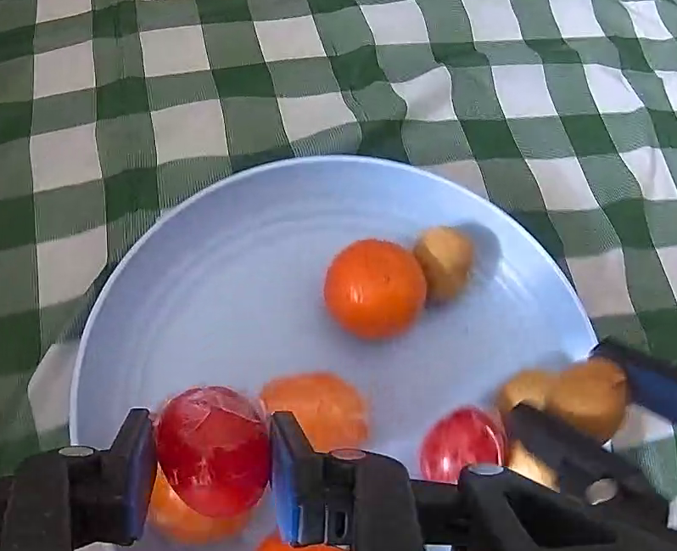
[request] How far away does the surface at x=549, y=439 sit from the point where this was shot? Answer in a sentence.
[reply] The distance between the lens and the surface at x=549, y=439 is 0.167 m.
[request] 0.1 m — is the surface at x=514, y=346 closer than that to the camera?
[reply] no
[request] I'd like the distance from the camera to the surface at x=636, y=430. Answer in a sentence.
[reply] In this image, the depth of the surface at x=636, y=430 is roughly 0.242 m.
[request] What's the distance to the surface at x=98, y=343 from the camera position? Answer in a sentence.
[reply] The z-distance from the camera to the surface at x=98, y=343 is 0.208 m.
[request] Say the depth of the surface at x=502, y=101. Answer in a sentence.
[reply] From the look of it, the surface at x=502, y=101 is 0.314 m from the camera.
